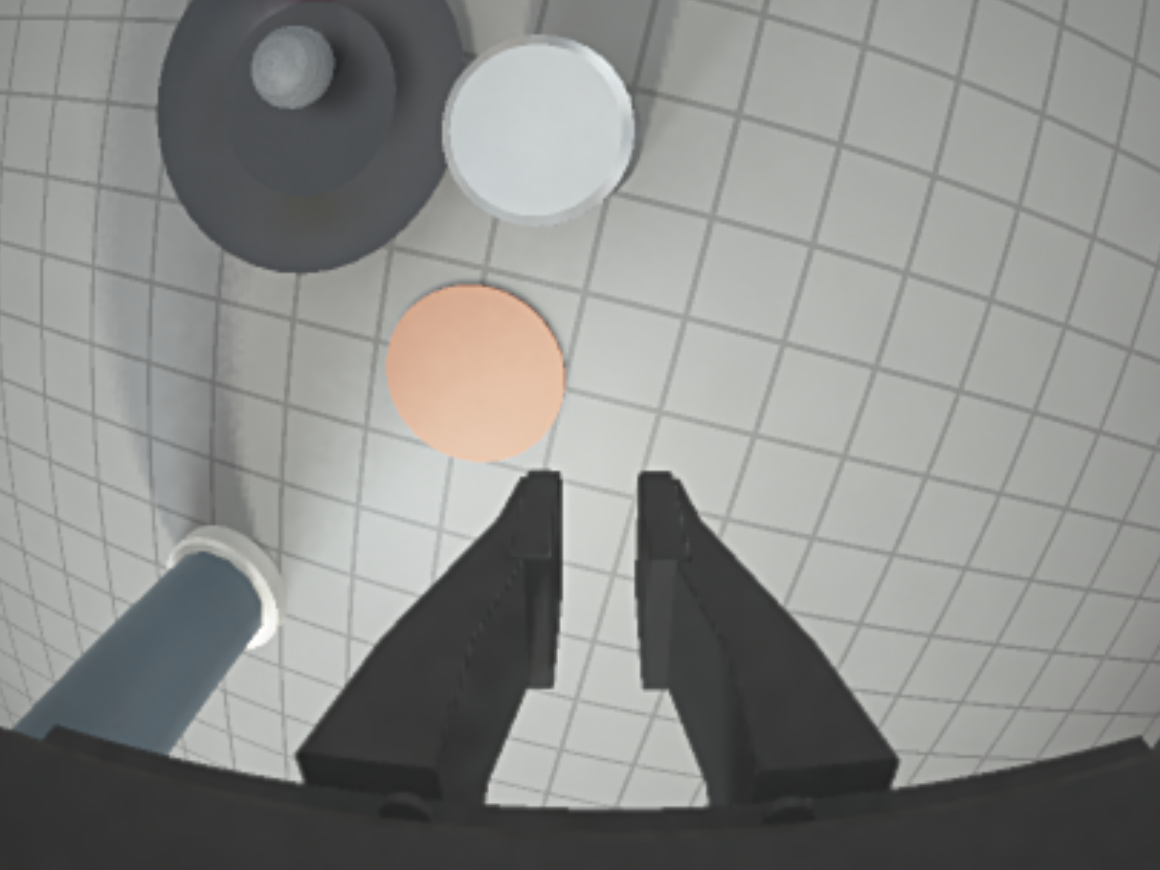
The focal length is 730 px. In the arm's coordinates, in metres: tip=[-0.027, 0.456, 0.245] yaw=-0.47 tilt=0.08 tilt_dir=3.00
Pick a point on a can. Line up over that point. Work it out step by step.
Can: at (541, 130)
Where the gripper would land: (639, 293)
Gap right in the picture: about -0.030 m
Gap up in the picture: about 0.078 m
Picture right, in the arm's axes = (cos(yaw), sin(yaw)) = (cos(-0.47), sin(-0.47)) = (0.892, -0.453)
Picture up, in the arm's axes = (-sin(yaw), cos(yaw)) = (0.453, 0.892)
Move = gap right * picture right + gap up * picture up = -0.030 * (0.892, -0.453) + 0.078 * (0.453, 0.892) = (0.009, 0.083) m
Target = tip + move = (-0.027, 0.456) + (0.009, 0.083) = (-0.018, 0.539) m
Length of the move = sqrt(0.009^2 + 0.083^2) = 0.083 m
Lined up already (within 0.02 m)? 0.083 >= 0.02, so no
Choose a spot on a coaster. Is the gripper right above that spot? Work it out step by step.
Coaster: at (475, 371)
Where the gripper would land: (639, 293)
Gap right in the picture: about -0.086 m
Gap up in the picture: about -0.043 m
Picture right, in the arm's axes = (cos(yaw), sin(yaw)) = (cos(-0.47), sin(-0.47)) = (0.892, -0.453)
Picture up, in the arm's axes = (-sin(yaw), cos(yaw)) = (0.453, 0.892)
Move = gap right * picture right + gap up * picture up = -0.086 * (0.892, -0.453) + (-0.043) * (0.453, 0.892) = (-0.096, 0.001) m
Target = tip + move = (-0.027, 0.456) + (-0.096, 0.001) = (-0.123, 0.457) m
Length of the move = sqrt((-0.096)^2 + 0.001^2) = 0.096 m
Lined up (within 0.02 m)? 0.096 >= 0.02, so no
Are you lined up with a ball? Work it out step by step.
Ball: at (291, 67)
Where the gripper would land: (639, 293)
Gap right in the picture: about -0.165 m
Gap up in the picture: about 0.117 m
Picture right, in the arm's axes = (cos(yaw), sin(yaw)) = (cos(-0.47), sin(-0.47)) = (0.892, -0.453)
Picture up, in the arm's axes = (-sin(yaw), cos(yaw)) = (0.453, 0.892)
Move = gap right * picture right + gap up * picture up = -0.165 * (0.892, -0.453) + 0.117 * (0.453, 0.892) = (-0.094, 0.179) m
Target = tip + move = (-0.027, 0.456) + (-0.094, 0.179) = (-0.121, 0.635) m
Length of the move = sqrt((-0.094)^2 + 0.179^2) = 0.202 m
Lined up (within 0.02 m)? 0.202 >= 0.02, so no
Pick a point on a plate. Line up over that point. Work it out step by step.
Plate: at (334, 147)
Where the gripper would land: (639, 293)
Gap right in the picture: about -0.161 m
Gap up in the picture: about 0.078 m
Picture right, in the arm's axes = (cos(yaw), sin(yaw)) = (cos(-0.47), sin(-0.47)) = (0.892, -0.453)
Picture up, in the arm's axes = (-sin(yaw), cos(yaw)) = (0.453, 0.892)
Move = gap right * picture right + gap up * picture up = -0.161 * (0.892, -0.453) + 0.078 * (0.453, 0.892) = (-0.108, 0.143) m
Target = tip + move = (-0.027, 0.456) + (-0.108, 0.143) = (-0.135, 0.599) m
Length of the move = sqrt((-0.108)^2 + 0.143^2) = 0.179 m
Lined up already (within 0.02 m)? 0.179 >= 0.02, so no
